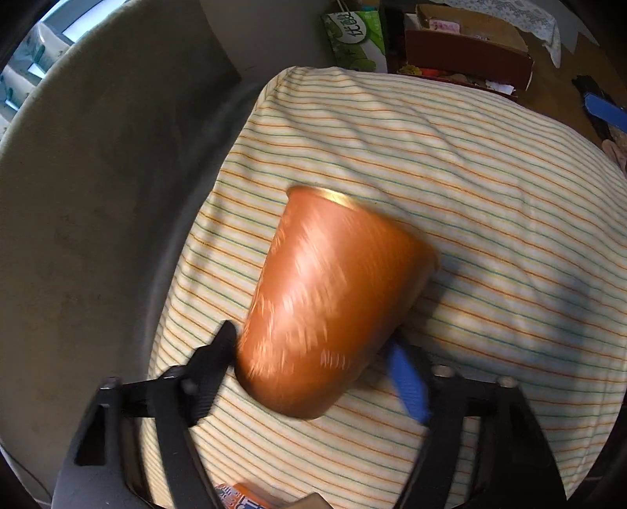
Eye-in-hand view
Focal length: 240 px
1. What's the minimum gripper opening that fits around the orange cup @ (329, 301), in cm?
5.3
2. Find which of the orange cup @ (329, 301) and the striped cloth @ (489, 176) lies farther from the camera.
striped cloth
